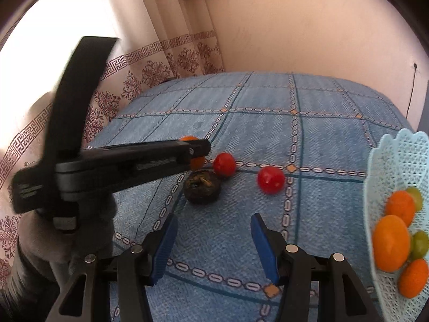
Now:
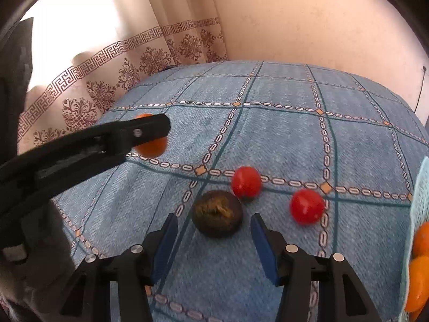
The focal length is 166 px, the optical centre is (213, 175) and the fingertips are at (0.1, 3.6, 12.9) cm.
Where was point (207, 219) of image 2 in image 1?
[194, 189]
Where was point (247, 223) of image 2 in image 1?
[225, 195]
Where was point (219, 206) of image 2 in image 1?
[202, 178]
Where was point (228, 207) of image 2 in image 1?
[209, 180]
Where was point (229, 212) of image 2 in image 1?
[209, 183]
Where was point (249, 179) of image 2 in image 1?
[226, 161]
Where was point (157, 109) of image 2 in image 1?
[158, 116]
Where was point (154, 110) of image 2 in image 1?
[155, 117]
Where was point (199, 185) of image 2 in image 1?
[190, 170]
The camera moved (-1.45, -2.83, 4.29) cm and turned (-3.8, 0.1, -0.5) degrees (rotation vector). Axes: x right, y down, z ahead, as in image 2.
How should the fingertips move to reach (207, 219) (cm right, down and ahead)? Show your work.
Same point in image 1: (194, 189)
Lens distortion: small
Without the rotation = (194, 189) rotated by (3.8, -0.1, 0.5) degrees = (194, 178)
Shift in y = 178 - 219 = -41 px
Pixels from centre = 178 - 175 = 3 px
Depth = (focal length * move down - pixels from centre * move ahead) / shift = (166 * (-2.83) - 3 * 4.29) / (-41) = (-469.78 - 12.87) / (-41) = -482.65 / (-41) = 11.8 cm
Right of the camera = (x - centre x) * depth / focal length = (207 - 213) * 11.8 / 166 = -0.4 cm
Down from the camera = (y - centre y) * depth / focal length = (219 - 175) * 11.8 / 166 = 3.1 cm
From the fingertips = (right, down, depth) - fingertips = (-0.4, 3.1, 11.8) - (0.1, 3.6, 12.9) = (-0.5, -0.5, -1.1) cm
Between the fingers? yes
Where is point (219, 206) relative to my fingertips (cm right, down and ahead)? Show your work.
Same point in image 1: (202, 178)
Lens distortion: small
Without the rotation = (202, 178) rotated by (3.8, -0.1, 0.5) degrees = (202, 167)
Shift in y = 167 - 206 = -39 px
Pixels from centre = 167 - 175 = -8 px
Depth = (focal length * move down - pixels from centre * move ahead) / shift = (166 * (-2.83) - (-8) * 4.29) / (-39) = (-469.78 - (-34.32)) / (-39) = -435.46 / (-39) = 11.2 cm
Right of the camera = (x - centre x) * depth / focal length = (219 - 213) * 11.2 / 166 = 0.4 cm
Down from the camera = (y - centre y) * depth / focal length = (206 - 175) * 11.2 / 166 = 2.1 cm
From the fingertips = (right, down, depth) - fingertips = (0.4, 2.1, 11.2) - (0.1, 3.6, 12.9) = (0.3, -1.5, -1.7) cm
Between the fingers? no
